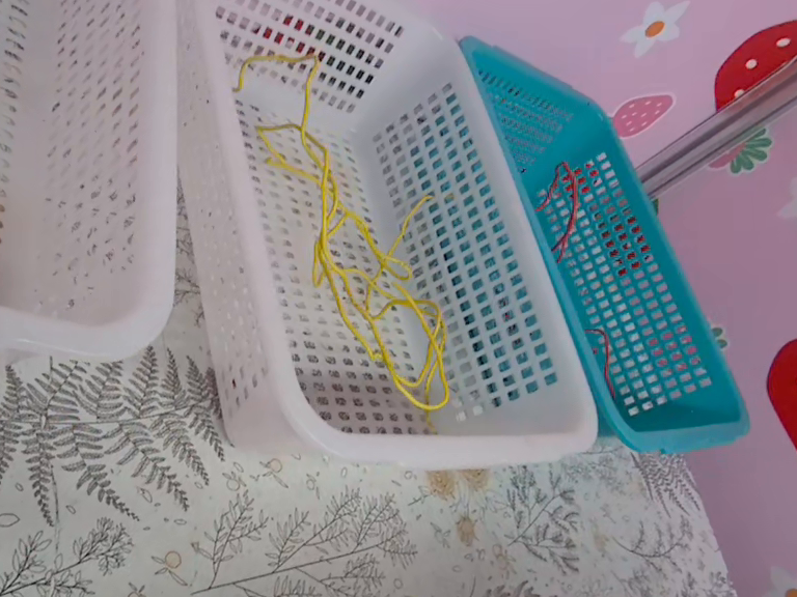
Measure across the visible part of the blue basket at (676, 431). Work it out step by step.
Actual size ≈ 35.9 cm
Edge pixels: (547, 76), (685, 451)
Size in pixels = √((685 − 547)² + (451 − 76)²) = 400 px
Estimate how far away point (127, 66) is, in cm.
35.3
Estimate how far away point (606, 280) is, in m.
0.721
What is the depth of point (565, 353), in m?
0.472
